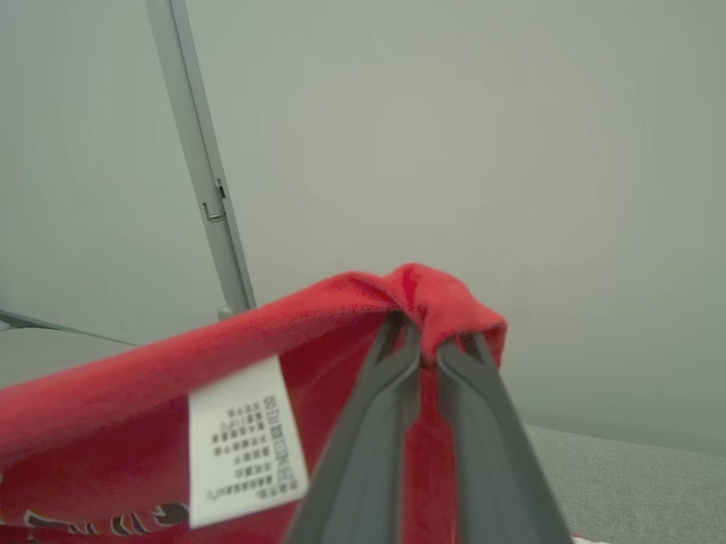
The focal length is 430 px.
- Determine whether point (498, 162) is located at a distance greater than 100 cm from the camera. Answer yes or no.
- No.
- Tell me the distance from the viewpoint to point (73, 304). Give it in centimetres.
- I'd estimate 103.6 cm.
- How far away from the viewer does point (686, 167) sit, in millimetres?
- It's roughly 406 mm from the lens.
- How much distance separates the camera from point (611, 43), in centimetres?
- Roughly 39.0 cm from the viewpoint.
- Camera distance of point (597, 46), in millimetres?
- It's roughly 397 mm from the lens.
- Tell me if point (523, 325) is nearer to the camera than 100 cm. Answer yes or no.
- Yes.
